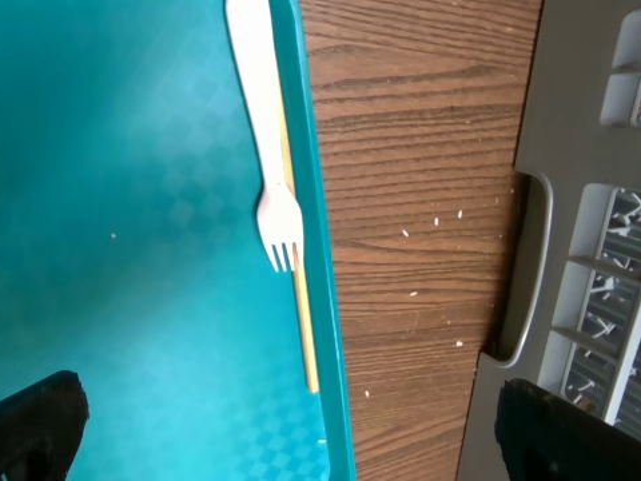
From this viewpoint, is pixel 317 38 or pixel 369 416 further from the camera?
pixel 369 416

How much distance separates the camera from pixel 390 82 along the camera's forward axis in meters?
0.27

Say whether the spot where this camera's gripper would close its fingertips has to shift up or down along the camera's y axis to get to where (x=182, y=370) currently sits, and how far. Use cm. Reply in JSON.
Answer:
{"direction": "down", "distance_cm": 4.8}

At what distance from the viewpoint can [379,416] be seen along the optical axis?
1.152 feet

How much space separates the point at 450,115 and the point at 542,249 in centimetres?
11.1

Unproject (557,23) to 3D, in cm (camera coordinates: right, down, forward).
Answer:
(15.0, -13.8, 28.4)

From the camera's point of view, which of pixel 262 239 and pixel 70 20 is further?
pixel 262 239

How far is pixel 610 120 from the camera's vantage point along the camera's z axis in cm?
26.3

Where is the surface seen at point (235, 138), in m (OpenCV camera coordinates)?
(-0.047, -0.056, 0.237)

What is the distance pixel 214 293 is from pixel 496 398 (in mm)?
250

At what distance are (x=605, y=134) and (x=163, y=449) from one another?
1.105 feet

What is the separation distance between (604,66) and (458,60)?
8.1 centimetres

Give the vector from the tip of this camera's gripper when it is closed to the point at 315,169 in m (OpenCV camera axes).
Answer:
(0.004, -0.074, 0.150)

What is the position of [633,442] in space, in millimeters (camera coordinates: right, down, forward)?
(48, 31, 69)

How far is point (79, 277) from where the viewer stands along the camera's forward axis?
8.93 inches

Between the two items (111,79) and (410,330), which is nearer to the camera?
(111,79)

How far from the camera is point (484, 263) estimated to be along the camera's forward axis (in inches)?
13.49

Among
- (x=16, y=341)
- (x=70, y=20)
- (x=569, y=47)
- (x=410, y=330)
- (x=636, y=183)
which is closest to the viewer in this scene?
(x=70, y=20)

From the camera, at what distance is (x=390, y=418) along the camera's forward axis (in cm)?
35.7

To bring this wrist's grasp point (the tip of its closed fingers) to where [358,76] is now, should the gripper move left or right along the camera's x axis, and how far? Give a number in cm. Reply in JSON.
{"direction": "right", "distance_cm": 2.9}

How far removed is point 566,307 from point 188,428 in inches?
10.47

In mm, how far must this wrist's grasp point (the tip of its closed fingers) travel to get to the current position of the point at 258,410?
223

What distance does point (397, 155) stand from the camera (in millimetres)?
284

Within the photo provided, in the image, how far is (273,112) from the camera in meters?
0.23

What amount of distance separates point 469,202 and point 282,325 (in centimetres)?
15.9

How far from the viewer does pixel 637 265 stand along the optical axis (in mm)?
272

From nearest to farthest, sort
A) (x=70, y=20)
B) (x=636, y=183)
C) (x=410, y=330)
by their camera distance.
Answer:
(x=70, y=20) < (x=636, y=183) < (x=410, y=330)
